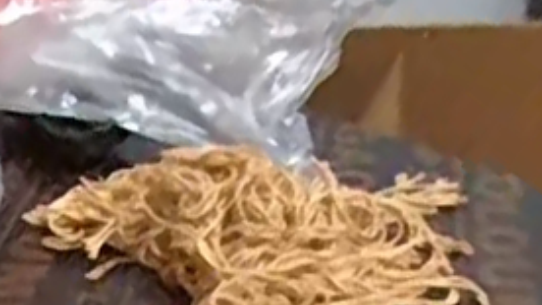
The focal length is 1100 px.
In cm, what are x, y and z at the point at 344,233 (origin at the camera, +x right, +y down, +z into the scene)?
(3.7, 4.1, 55.9)

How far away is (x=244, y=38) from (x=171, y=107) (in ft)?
0.276

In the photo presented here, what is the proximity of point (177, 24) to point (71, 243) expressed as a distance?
0.619 feet

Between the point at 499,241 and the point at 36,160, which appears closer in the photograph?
the point at 499,241

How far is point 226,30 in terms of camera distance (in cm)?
71.1

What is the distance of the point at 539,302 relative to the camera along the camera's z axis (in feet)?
1.748

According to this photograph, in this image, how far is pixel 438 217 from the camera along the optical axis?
604 mm

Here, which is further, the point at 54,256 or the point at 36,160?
the point at 36,160

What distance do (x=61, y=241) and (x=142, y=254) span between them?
50mm

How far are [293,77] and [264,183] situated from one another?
6.63 inches

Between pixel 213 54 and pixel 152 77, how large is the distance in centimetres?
5.4

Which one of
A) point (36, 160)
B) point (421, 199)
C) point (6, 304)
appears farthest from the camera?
point (36, 160)

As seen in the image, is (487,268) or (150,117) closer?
(487,268)

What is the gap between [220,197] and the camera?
0.541m

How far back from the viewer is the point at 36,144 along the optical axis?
2.295 feet

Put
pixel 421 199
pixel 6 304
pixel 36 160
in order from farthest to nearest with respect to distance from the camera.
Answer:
1. pixel 36 160
2. pixel 421 199
3. pixel 6 304

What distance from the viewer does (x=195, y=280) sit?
53.5cm

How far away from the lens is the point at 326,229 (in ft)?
1.812

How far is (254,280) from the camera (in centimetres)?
51.9

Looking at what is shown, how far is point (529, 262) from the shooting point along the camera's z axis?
55.9 cm

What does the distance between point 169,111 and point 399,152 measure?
0.463 ft

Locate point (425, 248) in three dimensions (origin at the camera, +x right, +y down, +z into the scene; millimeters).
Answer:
(79, 50, 578)

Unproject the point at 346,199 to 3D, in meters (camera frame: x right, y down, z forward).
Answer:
(0.039, 0.024, 0.570)
